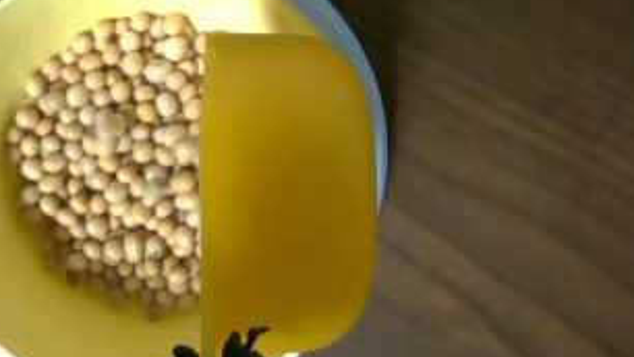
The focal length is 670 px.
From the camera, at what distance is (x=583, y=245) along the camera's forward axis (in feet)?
0.92

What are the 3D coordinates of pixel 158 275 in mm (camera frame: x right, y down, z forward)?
(-51, 31, 209)

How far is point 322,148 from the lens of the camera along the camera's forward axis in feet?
0.39

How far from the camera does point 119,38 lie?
19.8cm

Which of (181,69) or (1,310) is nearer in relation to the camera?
(1,310)

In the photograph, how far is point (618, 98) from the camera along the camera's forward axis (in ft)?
0.91

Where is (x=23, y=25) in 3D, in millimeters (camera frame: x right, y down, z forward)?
(-79, -41, 170)

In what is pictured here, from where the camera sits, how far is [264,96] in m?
0.12

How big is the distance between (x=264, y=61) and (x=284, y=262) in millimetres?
36

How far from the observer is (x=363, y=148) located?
4.85 inches

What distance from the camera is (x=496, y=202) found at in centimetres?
27.3

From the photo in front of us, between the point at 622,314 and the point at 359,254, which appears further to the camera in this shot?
the point at 622,314

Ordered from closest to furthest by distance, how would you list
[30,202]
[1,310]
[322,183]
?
[322,183] → [1,310] → [30,202]

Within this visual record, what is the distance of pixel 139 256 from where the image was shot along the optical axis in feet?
0.68

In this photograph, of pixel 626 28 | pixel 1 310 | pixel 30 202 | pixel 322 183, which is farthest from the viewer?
pixel 626 28

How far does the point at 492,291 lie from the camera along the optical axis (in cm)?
27.7

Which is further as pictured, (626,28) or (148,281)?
(626,28)

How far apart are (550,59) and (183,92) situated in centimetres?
14.4

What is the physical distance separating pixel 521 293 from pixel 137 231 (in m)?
0.15

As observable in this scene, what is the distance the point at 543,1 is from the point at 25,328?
21.5cm

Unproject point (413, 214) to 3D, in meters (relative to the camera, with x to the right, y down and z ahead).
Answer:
(0.035, 0.014, 0.269)

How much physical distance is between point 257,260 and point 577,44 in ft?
0.66

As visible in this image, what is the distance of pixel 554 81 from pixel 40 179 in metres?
0.19
